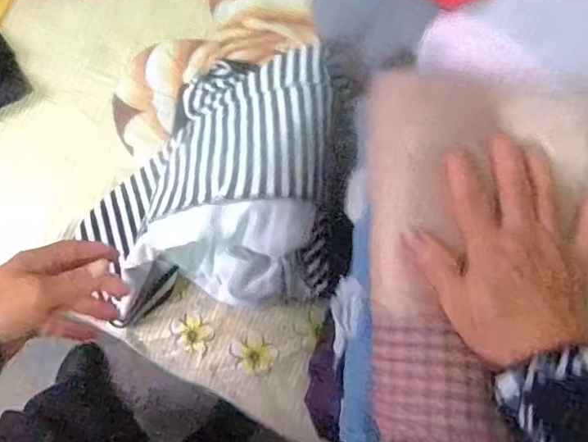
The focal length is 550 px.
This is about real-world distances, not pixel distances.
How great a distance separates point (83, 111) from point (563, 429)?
0.52 meters

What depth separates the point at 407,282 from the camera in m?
0.39

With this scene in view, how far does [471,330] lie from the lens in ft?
1.21

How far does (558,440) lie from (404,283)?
11.2 centimetres

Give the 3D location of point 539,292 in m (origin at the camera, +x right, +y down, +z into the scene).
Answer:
(0.143, 0.039, 0.367)

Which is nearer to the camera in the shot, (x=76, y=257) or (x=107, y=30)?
(x=76, y=257)

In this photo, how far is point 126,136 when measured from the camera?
59.9 centimetres

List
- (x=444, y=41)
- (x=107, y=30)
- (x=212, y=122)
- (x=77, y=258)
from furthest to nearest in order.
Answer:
(x=107, y=30) → (x=212, y=122) → (x=444, y=41) → (x=77, y=258)

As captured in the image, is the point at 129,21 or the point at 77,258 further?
the point at 129,21

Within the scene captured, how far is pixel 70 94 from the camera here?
596 millimetres

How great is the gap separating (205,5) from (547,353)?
50.9cm

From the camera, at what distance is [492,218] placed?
391 mm

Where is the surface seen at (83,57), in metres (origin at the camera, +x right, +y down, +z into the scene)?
(-0.252, -0.195, 0.607)

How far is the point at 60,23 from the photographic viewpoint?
0.61 m

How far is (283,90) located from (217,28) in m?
0.15

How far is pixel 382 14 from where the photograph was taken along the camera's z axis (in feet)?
1.59

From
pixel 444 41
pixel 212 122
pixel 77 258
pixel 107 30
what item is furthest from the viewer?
pixel 107 30

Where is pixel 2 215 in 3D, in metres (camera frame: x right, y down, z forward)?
(-0.336, -0.005, 0.589)

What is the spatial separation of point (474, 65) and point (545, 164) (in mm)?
121

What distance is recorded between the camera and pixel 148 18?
62.5 cm

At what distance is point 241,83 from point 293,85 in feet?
0.20

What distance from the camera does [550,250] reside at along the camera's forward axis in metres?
0.38
